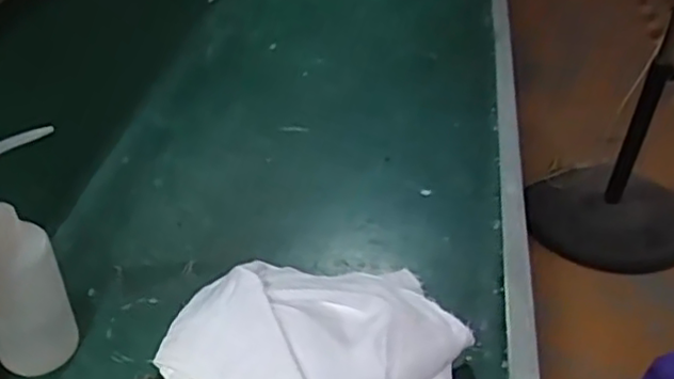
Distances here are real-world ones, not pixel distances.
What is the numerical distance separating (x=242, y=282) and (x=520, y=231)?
10.65 inches

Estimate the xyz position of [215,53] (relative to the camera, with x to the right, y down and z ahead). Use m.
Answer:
(-0.157, -0.174, 0.882)

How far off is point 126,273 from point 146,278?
2.1 cm

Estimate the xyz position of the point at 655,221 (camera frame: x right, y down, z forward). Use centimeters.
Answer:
(78.7, 8.5, 184.2)

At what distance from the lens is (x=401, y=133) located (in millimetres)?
775

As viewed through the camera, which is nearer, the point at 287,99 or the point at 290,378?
the point at 290,378

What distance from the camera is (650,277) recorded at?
1.715m

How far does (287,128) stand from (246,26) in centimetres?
27.1

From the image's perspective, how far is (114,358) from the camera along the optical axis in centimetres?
49.7

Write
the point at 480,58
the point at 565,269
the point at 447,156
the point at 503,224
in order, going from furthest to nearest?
the point at 565,269, the point at 480,58, the point at 447,156, the point at 503,224

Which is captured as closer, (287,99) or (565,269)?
(287,99)

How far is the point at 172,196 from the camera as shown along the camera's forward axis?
0.666 metres

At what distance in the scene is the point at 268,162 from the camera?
0.708 metres

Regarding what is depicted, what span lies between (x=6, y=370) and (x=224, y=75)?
46.8 centimetres

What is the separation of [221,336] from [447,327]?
0.524 ft

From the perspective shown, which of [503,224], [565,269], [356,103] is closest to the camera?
[503,224]

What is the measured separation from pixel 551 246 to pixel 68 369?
1482 millimetres

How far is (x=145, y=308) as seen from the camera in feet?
1.766

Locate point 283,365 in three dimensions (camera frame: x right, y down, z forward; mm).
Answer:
(-37, 120, 460)

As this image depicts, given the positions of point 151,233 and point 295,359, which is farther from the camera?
point 151,233

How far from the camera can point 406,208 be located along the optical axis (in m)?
0.661

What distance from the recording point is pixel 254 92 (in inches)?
32.43

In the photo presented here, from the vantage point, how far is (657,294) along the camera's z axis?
1.632m
